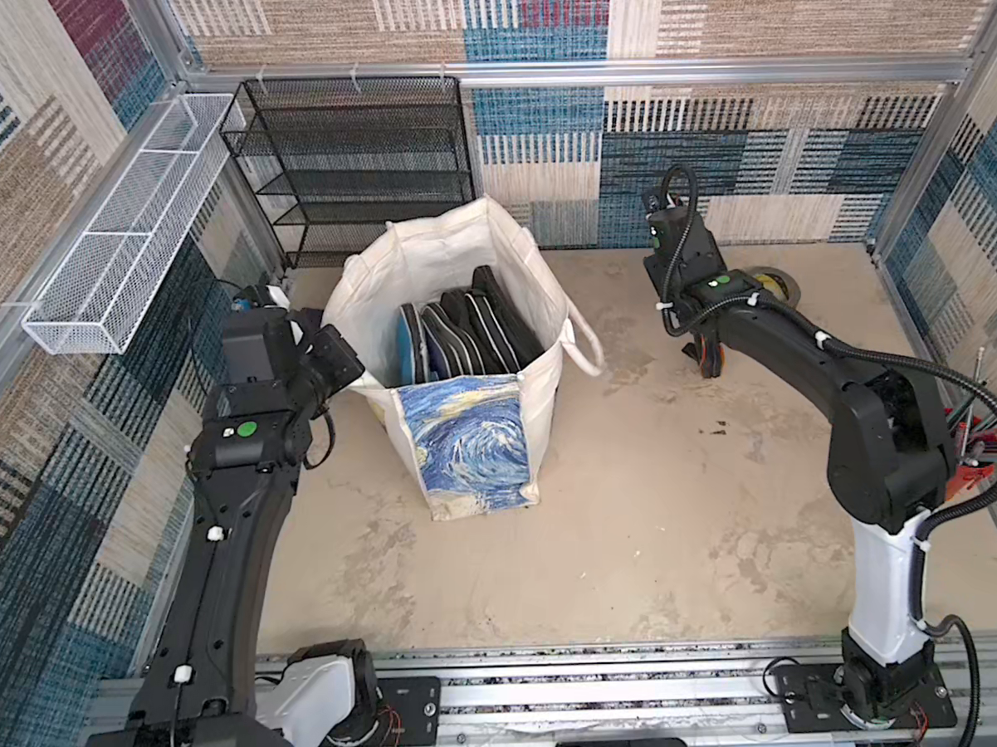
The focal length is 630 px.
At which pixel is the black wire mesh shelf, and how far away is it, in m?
(330, 160), 1.102 m
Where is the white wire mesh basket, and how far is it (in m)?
(96, 299), 0.717 m
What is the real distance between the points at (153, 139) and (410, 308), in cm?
40.4
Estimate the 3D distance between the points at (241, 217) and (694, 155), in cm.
81.7
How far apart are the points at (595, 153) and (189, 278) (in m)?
0.691
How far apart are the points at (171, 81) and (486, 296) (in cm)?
56.3
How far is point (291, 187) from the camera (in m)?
1.089
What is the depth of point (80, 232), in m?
0.719
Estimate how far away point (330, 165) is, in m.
1.111
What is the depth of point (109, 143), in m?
0.811
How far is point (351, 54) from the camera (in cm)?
94.4
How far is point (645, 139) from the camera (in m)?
1.087
